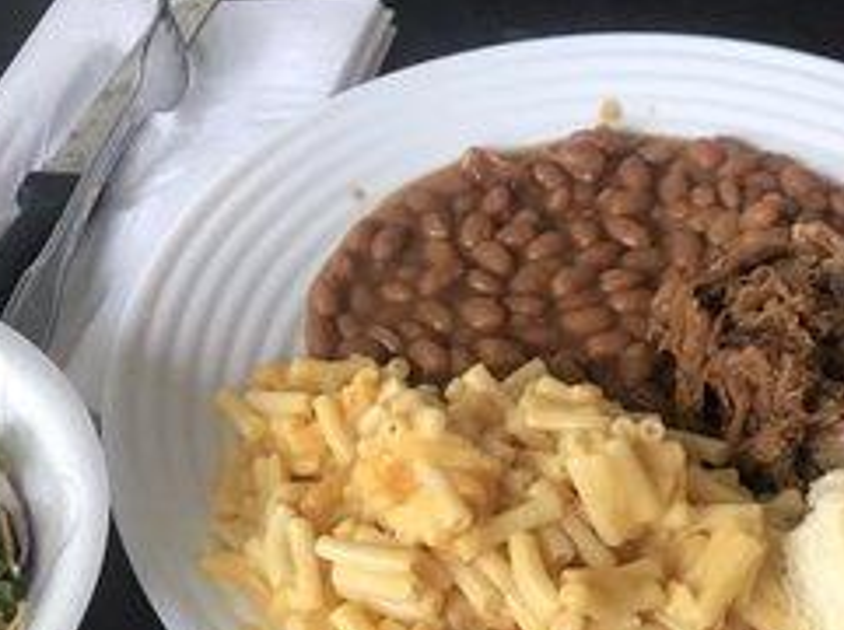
[request] How far away from the viewer does the pulled pork sit (centimetres)? A rough figure will do.
[reply] 62
[request] How far is the pulled pork at column 786, row 348 located from the white napkin at column 162, row 155 (centimetres)? A rough figure will do.
[reply] 18
